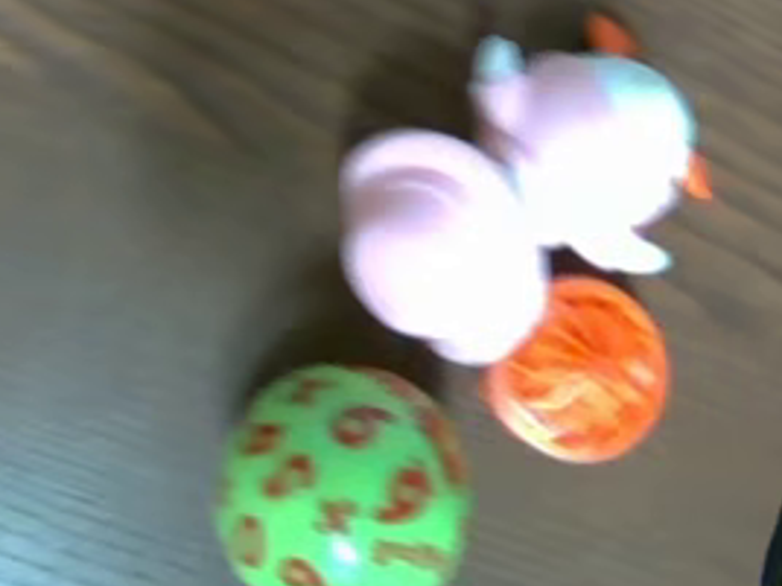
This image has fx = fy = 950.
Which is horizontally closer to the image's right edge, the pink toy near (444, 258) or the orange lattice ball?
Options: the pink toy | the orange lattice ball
the orange lattice ball
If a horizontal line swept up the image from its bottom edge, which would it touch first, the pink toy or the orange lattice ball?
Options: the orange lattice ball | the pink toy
the orange lattice ball
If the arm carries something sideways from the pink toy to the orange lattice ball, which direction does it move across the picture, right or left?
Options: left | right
right
